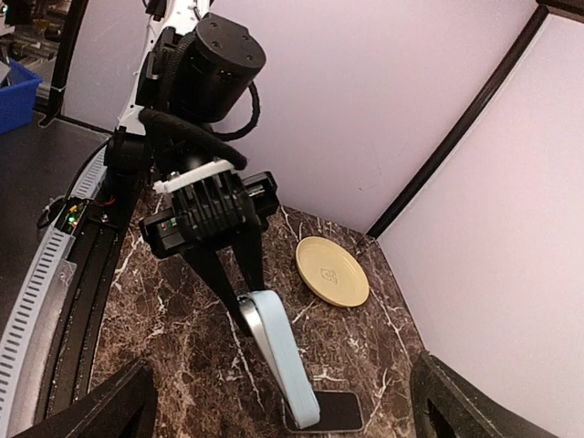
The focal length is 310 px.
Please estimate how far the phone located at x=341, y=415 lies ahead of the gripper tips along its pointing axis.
about 19.1 cm
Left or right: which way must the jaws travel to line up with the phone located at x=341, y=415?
right
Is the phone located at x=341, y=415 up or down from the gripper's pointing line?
down
